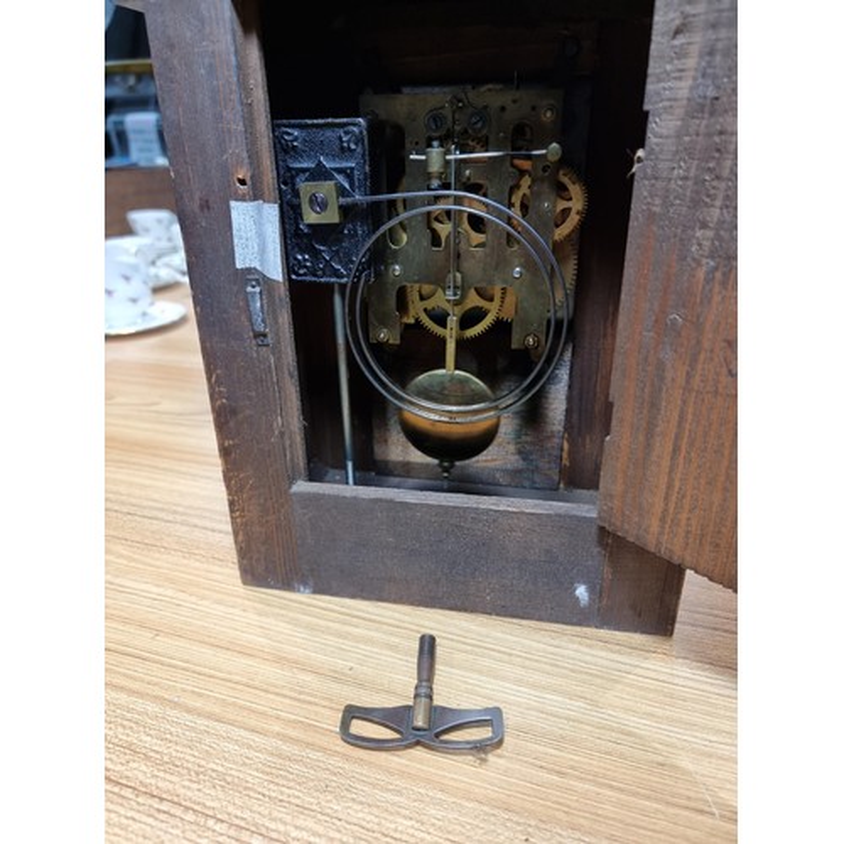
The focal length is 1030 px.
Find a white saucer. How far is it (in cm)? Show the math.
Location: (151, 319)
Endpoints: (107, 336), (184, 308)
Size in pixels = √((184 - 107)² + (336 - 308)²) = 82 px
Physical size ≈ 7.0 cm
Distance from the camera = focal length · physical size / size in pixels = 1030 · 7.0 / 82 = 87.9 cm
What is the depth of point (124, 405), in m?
0.702
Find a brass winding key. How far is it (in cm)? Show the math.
Location: (424, 718)
Endpoints: (343, 716), (503, 719)
Size in pixels = √((503 - 343)² + (719 - 716)²) = 160 px
Physical size ≈ 6.6 cm
Distance from the camera = focal length · physical size / size in pixels = 1030 · 6.6 / 160 = 42.5 cm
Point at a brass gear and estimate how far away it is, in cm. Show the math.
Location: (470, 304)
Endpoints: (409, 306), (500, 309)
Size in pixels = √((500 - 409)² + (309 - 306)²) = 91 px
Physical size ≈ 4.4 cm
Distance from the camera = focal length · physical size / size in pixels = 1030 · 4.4 / 91 = 49.8 cm
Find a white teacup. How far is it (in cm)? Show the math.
Location: (127, 281)
Endpoints: (124, 328), (130, 235)
Size in pixels = √((130 - 124)² + (328 - 235)²) = 93 px
Physical size ≈ 7.5 cm
Distance from the camera = focal length · physical size / size in pixels = 1030 · 7.5 / 93 = 83.1 cm
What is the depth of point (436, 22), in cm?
47.6
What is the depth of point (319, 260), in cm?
45.6
